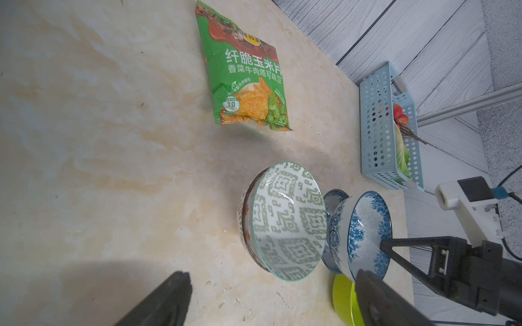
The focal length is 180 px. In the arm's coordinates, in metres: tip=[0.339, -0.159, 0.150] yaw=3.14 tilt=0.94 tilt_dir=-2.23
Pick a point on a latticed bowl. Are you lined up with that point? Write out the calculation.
Latticed bowl: at (245, 226)
Where the gripper would land if it went straight down: (186, 243)
Offset right in the image ≈ 0.036 m
Offset up in the image ≈ 0.017 m
Image right, in the arm's axes = (cos(yaw), sin(yaw)) = (cos(3.14), sin(3.14)) = (-1.000, 0.002)
Image up, in the arm's axes = (-sin(yaw), cos(yaw)) = (-0.002, -1.000)
Move = offset right × image right + offset up × image up = 0.036 × (-1.000, 0.002) + 0.017 × (-0.002, -1.000) = (-0.036, -0.017) m
Target = tip + move = (0.339, -0.159) + (-0.036, -0.017) = (0.303, -0.176) m
Distance to move = √((-0.036)² + (-0.017)²) = 0.040 m
Lined up (within 0.02 m)? 0.040 ≥ 0.02, so no
